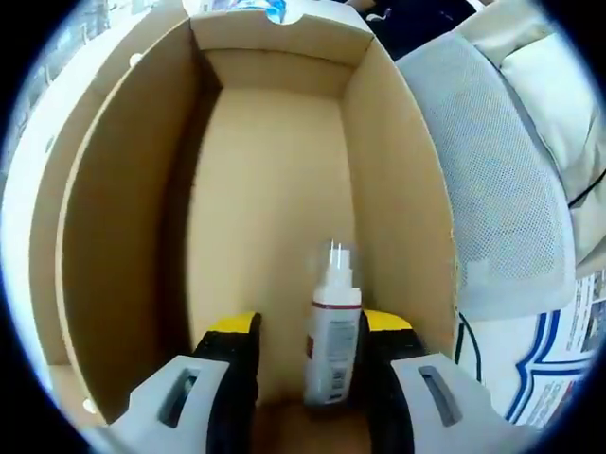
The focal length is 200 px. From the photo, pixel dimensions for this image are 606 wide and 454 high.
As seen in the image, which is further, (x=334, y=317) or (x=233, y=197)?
(x=233, y=197)

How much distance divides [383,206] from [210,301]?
128 mm

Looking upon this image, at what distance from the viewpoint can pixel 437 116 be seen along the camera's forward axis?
0.240 meters

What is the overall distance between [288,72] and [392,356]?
21.8cm

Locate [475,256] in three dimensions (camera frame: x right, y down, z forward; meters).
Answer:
(0.201, 0.038, 0.178)

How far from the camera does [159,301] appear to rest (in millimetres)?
101

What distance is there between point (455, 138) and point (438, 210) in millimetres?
255

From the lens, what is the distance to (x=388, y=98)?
104mm

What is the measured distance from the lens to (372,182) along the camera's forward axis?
0.130 metres

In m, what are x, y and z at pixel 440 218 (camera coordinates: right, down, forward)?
(0.057, -0.003, 0.074)

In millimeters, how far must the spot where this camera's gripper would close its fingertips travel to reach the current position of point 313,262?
29

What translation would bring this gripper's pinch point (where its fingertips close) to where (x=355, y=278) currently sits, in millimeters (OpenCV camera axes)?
(37, -11, 19)

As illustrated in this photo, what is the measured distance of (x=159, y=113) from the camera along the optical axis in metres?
0.087

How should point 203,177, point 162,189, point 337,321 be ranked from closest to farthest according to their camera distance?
point 337,321, point 162,189, point 203,177

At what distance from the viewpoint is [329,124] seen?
0.172 metres

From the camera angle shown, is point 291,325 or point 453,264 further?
point 291,325

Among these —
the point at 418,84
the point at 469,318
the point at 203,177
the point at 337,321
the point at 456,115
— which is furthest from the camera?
the point at 418,84

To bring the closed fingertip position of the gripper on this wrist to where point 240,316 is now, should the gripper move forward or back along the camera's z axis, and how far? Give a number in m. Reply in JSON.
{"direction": "back", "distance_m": 0.023}

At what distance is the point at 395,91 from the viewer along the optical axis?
9.6cm

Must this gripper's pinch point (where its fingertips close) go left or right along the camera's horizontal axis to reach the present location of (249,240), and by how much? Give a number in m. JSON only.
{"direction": "left", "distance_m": 0.038}

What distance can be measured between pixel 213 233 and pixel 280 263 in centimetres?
5.1

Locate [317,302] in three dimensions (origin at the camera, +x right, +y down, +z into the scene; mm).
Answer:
(4, 39, 98)

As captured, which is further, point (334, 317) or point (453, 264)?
point (334, 317)

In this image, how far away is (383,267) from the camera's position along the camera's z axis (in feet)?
0.381

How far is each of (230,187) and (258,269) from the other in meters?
0.061

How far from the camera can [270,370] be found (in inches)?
4.43

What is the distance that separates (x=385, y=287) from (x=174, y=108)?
0.193 meters
